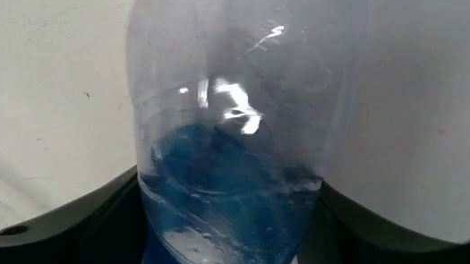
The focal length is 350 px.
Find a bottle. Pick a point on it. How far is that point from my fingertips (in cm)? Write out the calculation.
Where the fingertips would meet: pixel (222, 168), depth ≈ 14.9 cm
Bottle: pixel (246, 35), depth ≈ 12.4 cm
Forward = object depth − fingertip depth = 12.4 − 14.9 = -2.5 cm
Right of the fingertips ≈ 0.9 cm
Down from the fingertips ≈ -5.0 cm
Distance = √(forward² + right² + down²) = √((-2.5)² + 0.9² + (-5.0)²) = 5.7 cm
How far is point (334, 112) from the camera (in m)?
0.13
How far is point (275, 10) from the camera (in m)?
0.12
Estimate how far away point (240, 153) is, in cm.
11.0
